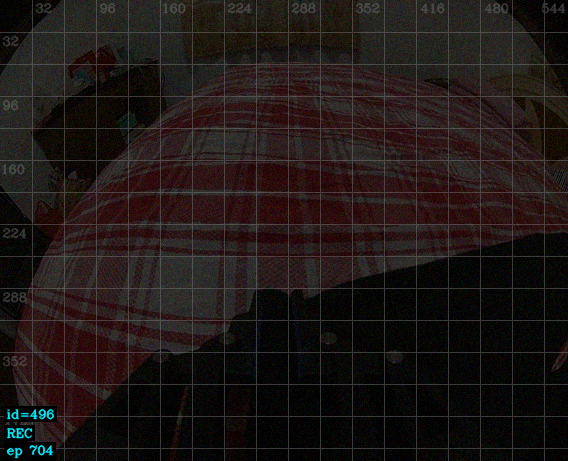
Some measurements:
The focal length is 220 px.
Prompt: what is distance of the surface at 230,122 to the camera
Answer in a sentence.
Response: It's about 24.8 centimetres away.

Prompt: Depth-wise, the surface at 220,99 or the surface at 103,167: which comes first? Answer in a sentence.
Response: The surface at 220,99 is the nearer one.

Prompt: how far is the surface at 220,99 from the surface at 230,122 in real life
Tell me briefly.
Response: Best guess: 13.4 centimetres.

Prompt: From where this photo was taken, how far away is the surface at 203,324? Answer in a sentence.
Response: It's roughly 10.7 centimetres from the lens.

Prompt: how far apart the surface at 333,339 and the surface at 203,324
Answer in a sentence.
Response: I get 6.9 centimetres.

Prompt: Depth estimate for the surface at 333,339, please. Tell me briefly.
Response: Estimated at 7.5 centimetres.

